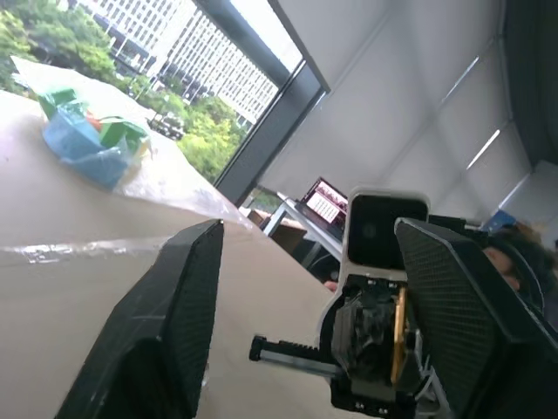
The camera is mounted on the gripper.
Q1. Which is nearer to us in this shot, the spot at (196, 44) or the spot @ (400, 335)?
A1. The spot @ (400, 335) is nearer.

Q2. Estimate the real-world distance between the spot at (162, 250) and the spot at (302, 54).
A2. Around 1.556 m, point to point.

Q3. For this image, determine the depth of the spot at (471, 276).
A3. Depth: 0.068 m.

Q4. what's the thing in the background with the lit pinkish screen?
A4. it looks like an open laptop.

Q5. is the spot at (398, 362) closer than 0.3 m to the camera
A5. Yes

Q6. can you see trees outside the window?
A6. yes, there are green trees outside.

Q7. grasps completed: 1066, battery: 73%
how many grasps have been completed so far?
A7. 1066 grasps have been completed.

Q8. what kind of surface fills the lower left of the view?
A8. a plain beige tabletop

